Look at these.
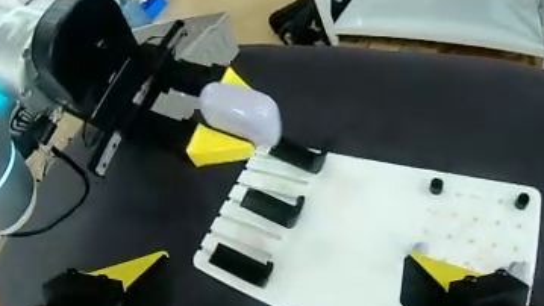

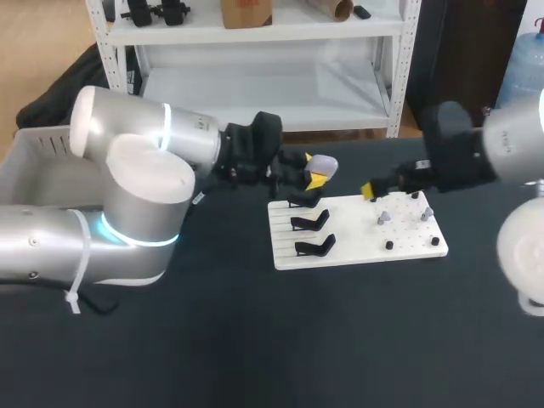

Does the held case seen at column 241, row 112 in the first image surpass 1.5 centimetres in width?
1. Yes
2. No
1. Yes
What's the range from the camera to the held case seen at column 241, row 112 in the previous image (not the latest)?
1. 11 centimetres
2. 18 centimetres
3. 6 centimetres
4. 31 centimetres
2. 18 centimetres
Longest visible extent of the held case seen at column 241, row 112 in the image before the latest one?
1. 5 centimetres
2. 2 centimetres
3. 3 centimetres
1. 5 centimetres
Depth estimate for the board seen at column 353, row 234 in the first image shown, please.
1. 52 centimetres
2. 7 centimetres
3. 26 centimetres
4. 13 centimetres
3. 26 centimetres
